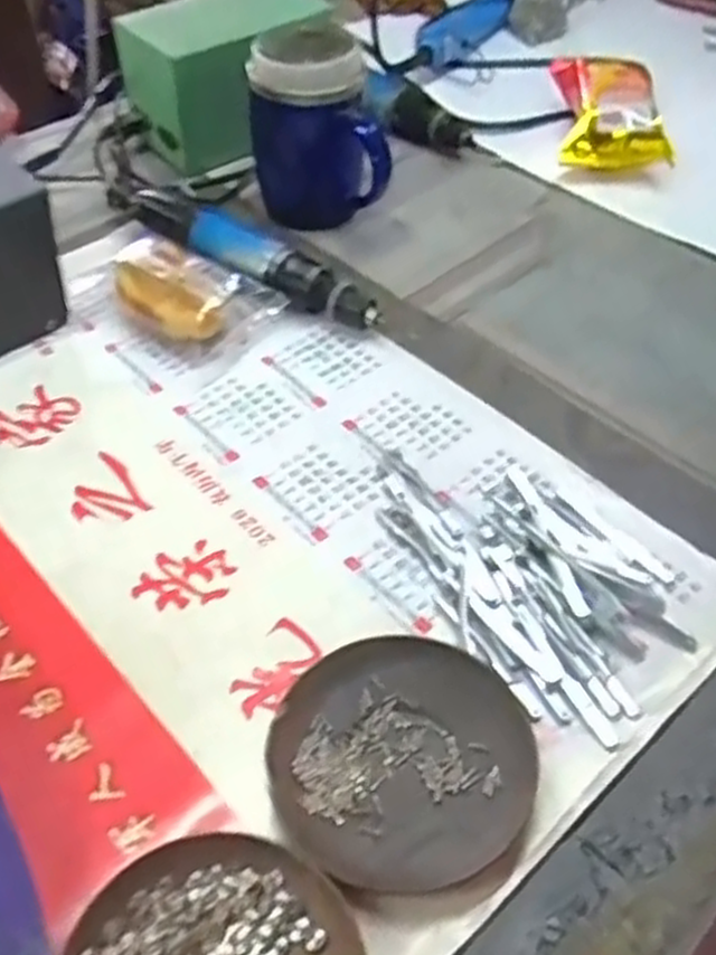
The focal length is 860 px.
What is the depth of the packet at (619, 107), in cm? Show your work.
Opposite edges: (558, 157), (675, 157)
Actual size ≈ 10.0 cm
Apparent size = 675 − 558 = 117 px
Depth = focal length × actual size ÷ apparent size = 860 × 10.0 ÷ 117 = 73.5 cm
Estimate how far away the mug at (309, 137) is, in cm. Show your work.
Opposite edges: (289, 23), (338, 225)
Actual size ≈ 15.3 cm
Apparent size = √((338 − 289)² + (225 − 23)²) = 208 px
Depth = focal length × actual size ÷ apparent size = 860 × 15.3 ÷ 208 = 63.3 cm
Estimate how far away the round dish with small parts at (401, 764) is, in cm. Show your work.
Opposite edges: (264, 761), (538, 761)
Actual size ≈ 12.2 cm
Apparent size = 538 − 264 = 274 px
Depth = focal length × actual size ÷ apparent size = 860 × 12.2 ÷ 274 = 38.3 cm
